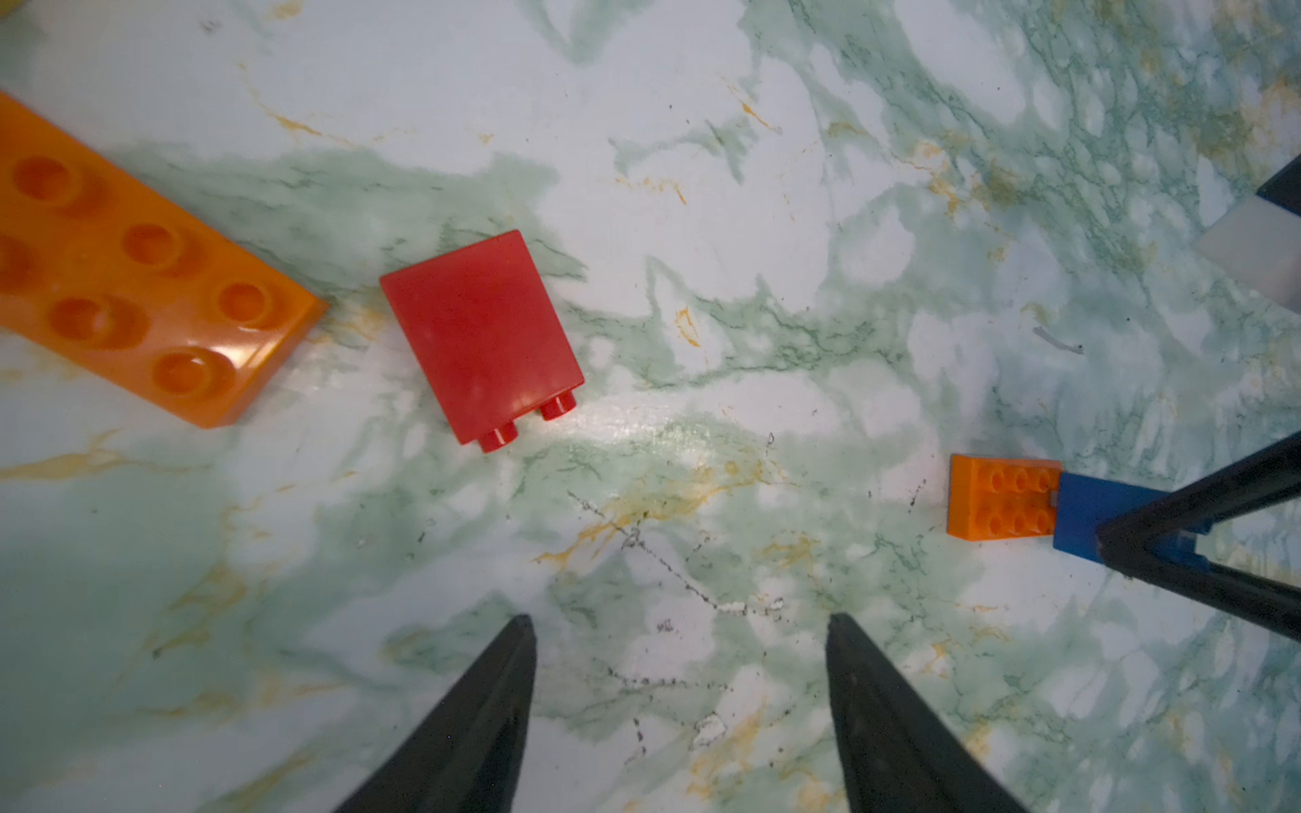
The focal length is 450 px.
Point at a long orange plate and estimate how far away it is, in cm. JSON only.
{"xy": [133, 282], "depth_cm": 8.5}
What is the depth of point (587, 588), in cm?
13.0
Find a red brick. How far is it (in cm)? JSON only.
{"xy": [482, 337], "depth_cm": 10.6}
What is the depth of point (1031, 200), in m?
0.217
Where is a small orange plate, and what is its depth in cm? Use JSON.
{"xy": [1001, 496], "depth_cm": 18.9}
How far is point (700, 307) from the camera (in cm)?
14.5
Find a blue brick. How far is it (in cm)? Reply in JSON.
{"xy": [1099, 516], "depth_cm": 18.6}
